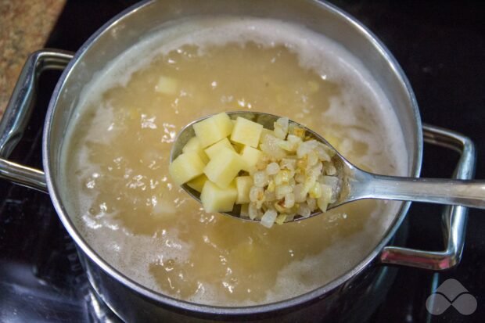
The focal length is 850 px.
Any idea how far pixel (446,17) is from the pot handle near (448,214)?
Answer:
18.7 cm.
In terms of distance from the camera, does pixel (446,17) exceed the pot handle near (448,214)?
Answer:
Yes.
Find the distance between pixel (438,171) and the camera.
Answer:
49.2 cm.
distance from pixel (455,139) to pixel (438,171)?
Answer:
5.4 cm.
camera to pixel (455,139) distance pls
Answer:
44.2 cm.
